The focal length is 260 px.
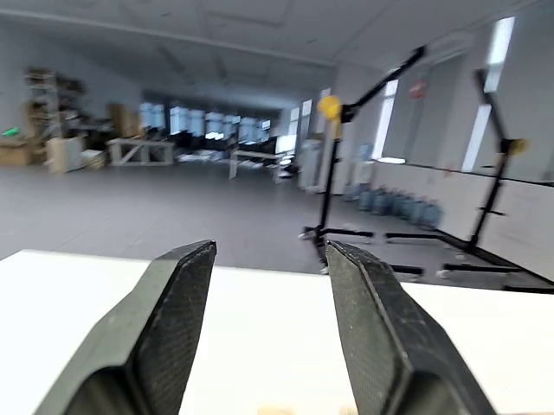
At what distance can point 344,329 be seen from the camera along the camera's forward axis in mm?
82

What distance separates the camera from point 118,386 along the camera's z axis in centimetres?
5.2

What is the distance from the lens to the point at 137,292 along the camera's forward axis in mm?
65

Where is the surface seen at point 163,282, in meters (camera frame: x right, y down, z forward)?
(-0.029, 0.014, 0.066)

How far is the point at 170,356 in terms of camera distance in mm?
64

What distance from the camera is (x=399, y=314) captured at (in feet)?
0.196

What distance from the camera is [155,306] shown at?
0.197 ft

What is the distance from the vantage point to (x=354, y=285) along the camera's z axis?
0.075m

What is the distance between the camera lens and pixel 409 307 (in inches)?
2.45

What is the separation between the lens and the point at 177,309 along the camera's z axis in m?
0.068
